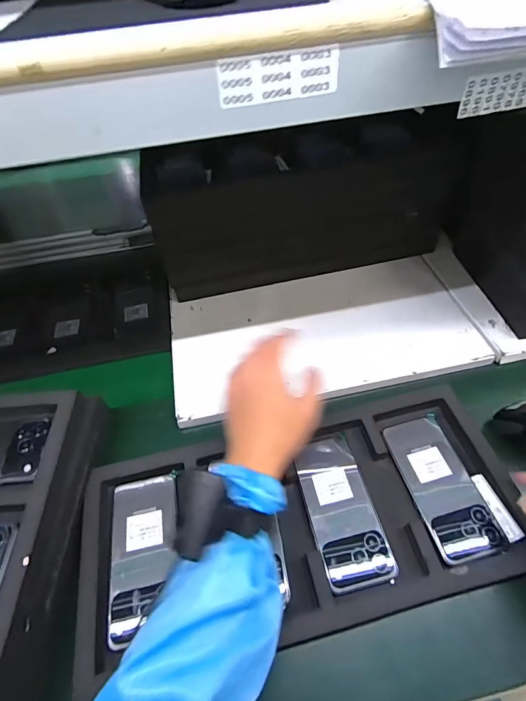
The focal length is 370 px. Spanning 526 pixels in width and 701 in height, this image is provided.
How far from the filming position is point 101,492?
1.465ft

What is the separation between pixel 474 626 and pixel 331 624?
0.477ft

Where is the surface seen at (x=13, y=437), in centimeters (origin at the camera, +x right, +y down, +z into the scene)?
(-29.6, 10.4, 44.2)

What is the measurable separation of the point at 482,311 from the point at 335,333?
0.836ft

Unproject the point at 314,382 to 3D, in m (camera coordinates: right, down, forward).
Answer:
(0.058, 0.036, 0.423)

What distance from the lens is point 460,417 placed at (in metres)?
0.483

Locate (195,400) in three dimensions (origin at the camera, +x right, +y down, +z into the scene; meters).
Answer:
(-0.097, 0.072, 0.533)

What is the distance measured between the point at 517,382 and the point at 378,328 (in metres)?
0.219

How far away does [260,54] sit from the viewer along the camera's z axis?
0.874ft

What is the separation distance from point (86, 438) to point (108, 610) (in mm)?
186

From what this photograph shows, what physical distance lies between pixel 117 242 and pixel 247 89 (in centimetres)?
63.8

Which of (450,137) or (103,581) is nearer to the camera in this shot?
(103,581)

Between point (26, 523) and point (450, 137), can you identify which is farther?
point (450, 137)

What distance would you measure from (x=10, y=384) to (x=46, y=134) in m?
0.960

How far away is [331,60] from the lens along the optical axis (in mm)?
278

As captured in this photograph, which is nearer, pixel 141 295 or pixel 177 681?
pixel 177 681

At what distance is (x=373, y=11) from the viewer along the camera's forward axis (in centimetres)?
26.3

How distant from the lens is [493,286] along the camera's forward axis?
61.3 centimetres

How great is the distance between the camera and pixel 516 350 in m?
0.558

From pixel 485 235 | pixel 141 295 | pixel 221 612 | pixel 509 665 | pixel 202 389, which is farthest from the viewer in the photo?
pixel 141 295

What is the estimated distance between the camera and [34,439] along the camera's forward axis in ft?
1.429

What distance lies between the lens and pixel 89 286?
2.336 feet

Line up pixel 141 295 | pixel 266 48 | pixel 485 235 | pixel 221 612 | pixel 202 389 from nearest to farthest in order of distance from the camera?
pixel 266 48
pixel 221 612
pixel 202 389
pixel 485 235
pixel 141 295
